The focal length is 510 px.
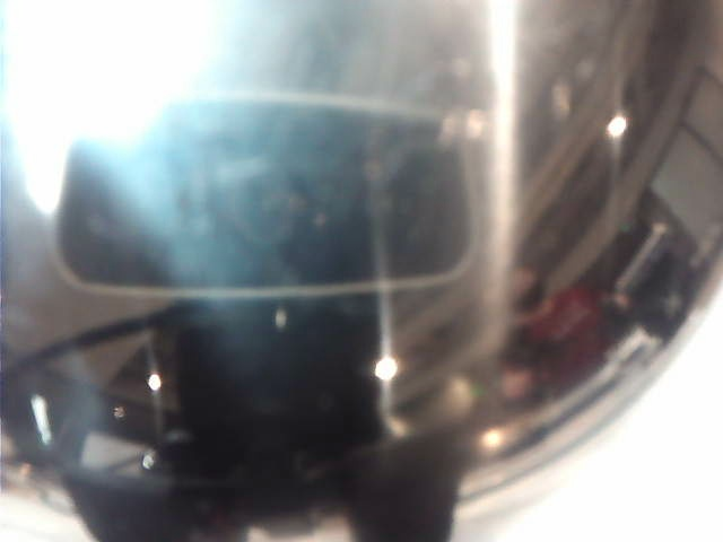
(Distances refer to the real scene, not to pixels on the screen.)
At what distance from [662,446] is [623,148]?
17.6cm

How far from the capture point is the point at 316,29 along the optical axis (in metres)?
0.297

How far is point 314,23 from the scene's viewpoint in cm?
29.7

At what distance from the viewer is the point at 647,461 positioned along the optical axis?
186mm

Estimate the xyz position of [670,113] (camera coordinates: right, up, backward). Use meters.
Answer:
(0.175, 0.093, -0.302)

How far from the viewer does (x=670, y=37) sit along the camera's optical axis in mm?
312

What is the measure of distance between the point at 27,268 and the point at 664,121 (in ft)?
1.182

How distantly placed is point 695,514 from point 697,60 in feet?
0.863

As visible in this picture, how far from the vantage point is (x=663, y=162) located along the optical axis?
29.4 cm

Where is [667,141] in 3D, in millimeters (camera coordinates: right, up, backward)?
(171, 75, -297)

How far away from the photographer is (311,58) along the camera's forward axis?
296 mm

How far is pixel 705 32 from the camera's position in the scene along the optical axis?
0.313 meters

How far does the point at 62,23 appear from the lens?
289 millimetres

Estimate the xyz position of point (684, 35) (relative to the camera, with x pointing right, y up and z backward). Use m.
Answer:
(0.190, 0.144, -0.312)

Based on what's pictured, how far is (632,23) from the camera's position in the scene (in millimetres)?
309

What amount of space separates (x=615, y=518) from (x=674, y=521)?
2.2 centimetres
